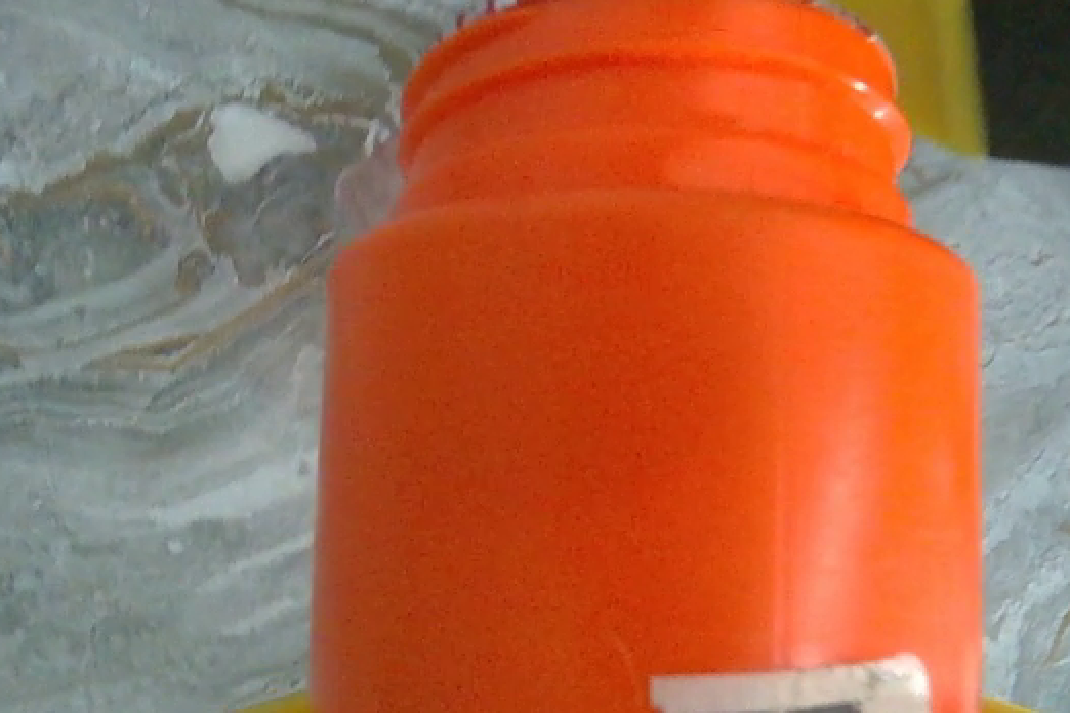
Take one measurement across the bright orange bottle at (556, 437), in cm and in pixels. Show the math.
Actual size ≈ 5.0 cm
Opposite edges: (324, 437), (976, 437)
Size in pixels = 976 - 324 = 652 px
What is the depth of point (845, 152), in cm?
6.3
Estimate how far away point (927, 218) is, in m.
0.250
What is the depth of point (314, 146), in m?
0.183
